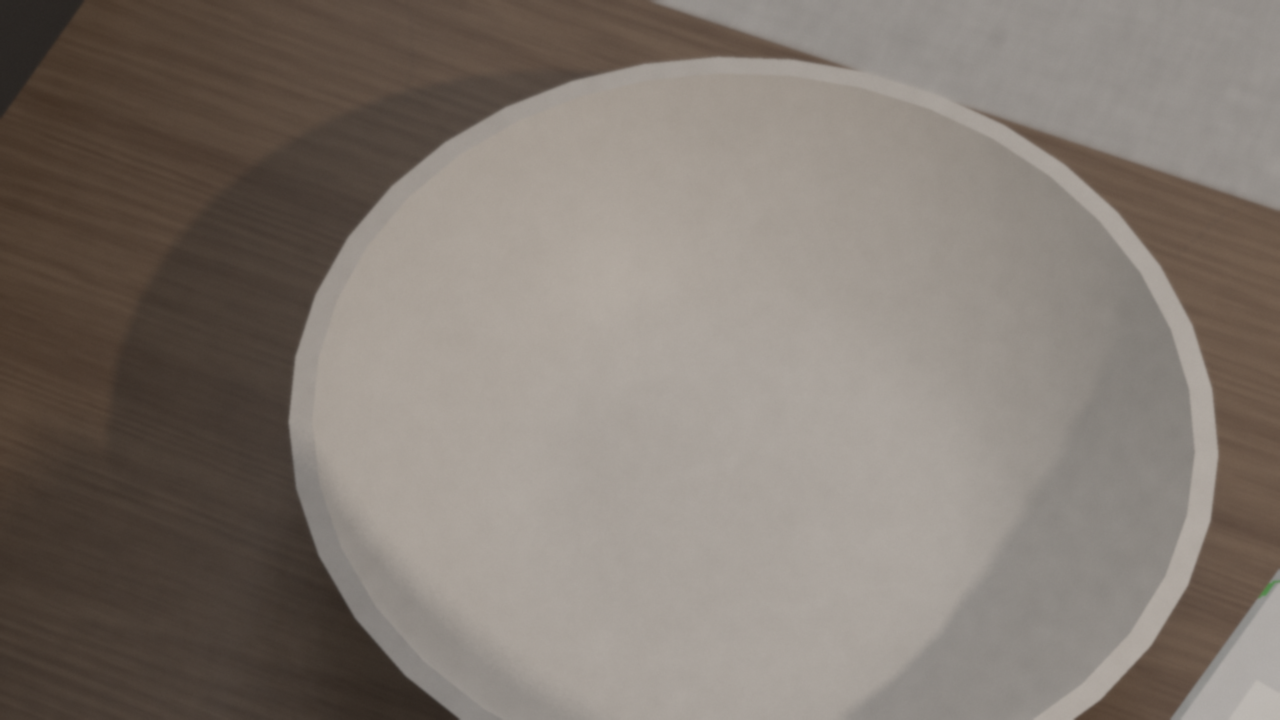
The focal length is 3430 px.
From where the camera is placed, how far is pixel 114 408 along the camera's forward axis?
48.3 cm

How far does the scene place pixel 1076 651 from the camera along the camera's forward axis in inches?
17.37

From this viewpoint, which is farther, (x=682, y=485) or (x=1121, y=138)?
(x=1121, y=138)

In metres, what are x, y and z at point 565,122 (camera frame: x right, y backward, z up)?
(-0.010, -0.479, 0.033)

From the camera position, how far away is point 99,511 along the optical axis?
0.473 metres

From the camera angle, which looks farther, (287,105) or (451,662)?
(287,105)

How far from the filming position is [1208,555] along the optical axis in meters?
0.474

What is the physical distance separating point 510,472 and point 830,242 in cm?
5.7

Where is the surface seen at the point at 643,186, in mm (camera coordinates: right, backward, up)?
(1, -486, 25)

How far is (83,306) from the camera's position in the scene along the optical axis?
49.4 centimetres

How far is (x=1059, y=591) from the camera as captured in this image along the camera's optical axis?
45.5cm

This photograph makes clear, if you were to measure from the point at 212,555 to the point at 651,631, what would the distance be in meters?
0.062

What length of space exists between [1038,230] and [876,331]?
1.11 inches

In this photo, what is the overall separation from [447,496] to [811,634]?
0.173 feet

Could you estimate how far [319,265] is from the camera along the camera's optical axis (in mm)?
500

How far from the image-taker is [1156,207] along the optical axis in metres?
0.511

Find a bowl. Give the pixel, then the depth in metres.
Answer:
(752,411), 0.481 metres

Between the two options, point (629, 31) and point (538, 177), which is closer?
point (538, 177)
